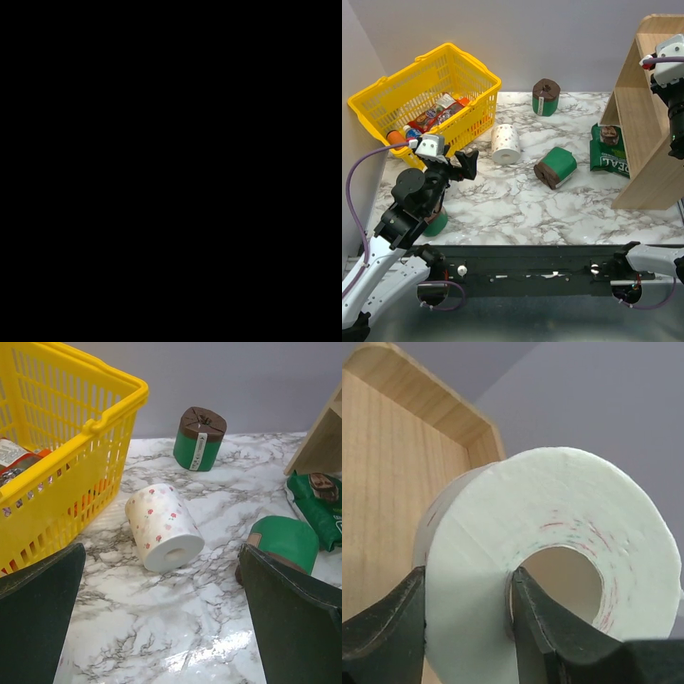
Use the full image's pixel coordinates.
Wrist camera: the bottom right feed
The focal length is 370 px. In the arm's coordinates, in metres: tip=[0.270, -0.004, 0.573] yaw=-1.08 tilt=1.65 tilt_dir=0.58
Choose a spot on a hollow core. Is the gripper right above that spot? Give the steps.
Hollow core: pixel (559, 568)
Spot straight below the gripper: (470, 571)
Gap right in the picture ≈ 0.024 m
Gap up in the picture ≈ 0.000 m
Picture right, in the arm's axes = (cos(yaw), sin(yaw)) = (cos(-1.08), sin(-1.08)) = (0.471, -0.882)
Picture up, in the arm's axes = (-sin(yaw), cos(yaw)) = (0.882, 0.471)
Move = gap right · picture right + gap up · picture up = 0.024 · (0.471, -0.882) + 0.000 · (0.882, 0.471) = (0.011, -0.021) m
Goal = tip + move = (0.270, -0.004) + (0.011, -0.021) = (0.281, -0.025) m
Length of the move = √(0.011² + (-0.021)²) = 0.024 m
Lined up (within 0.02 m)? 0.024 ≥ 0.02, so no
